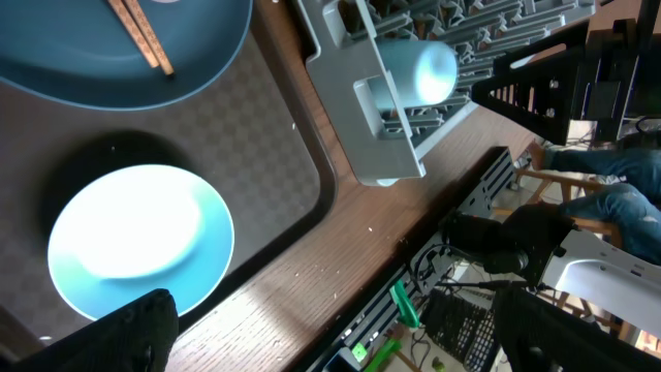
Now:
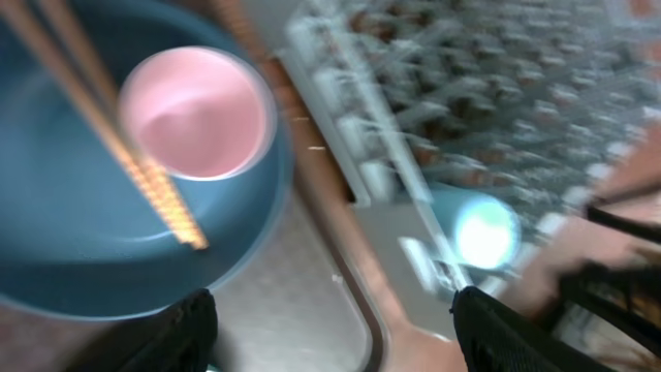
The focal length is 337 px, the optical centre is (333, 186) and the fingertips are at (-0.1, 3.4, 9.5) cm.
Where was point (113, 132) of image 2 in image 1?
out of view
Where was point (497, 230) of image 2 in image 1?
[446, 72]
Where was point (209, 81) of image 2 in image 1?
out of view
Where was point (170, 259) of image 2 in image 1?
[140, 81]
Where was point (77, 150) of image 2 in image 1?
out of view
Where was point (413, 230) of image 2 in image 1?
[364, 71]
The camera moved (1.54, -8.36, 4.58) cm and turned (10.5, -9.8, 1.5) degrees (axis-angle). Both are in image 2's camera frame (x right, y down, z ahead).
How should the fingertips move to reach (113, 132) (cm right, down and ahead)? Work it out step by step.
In image 1: out of view, so can't triangulate
Estimated depth ≈ 21.9 cm
Right of the camera ≈ -14.5 cm
Down from the camera ≈ -3.5 cm
Offset = (right, down, depth) − fingertips = (-14.5, -3.5, 21.9) − (-0.1, 3.4, 9.5) = (-14.4, -6.9, 12.4) cm
Is that point where the fingertips would close? no
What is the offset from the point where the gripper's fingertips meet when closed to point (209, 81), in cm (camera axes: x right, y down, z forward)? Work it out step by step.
In image 1: out of view, so can't triangulate
Estimated depth ≈ 20.6 cm
Right of the camera = (x − centre x) × depth / focal length = (209 − 333) × 20.6 / 337 = -7.6 cm
Down from the camera = (y − centre y) × depth / focal length = (81 − 186) × 20.6 / 337 = -6.4 cm
Offset = (right, down, depth) − fingertips = (-7.6, -6.4, 20.6) − (-0.1, 3.4, 9.5) = (-7.5, -9.8, 11.1) cm
Is that point where the fingertips would close? no
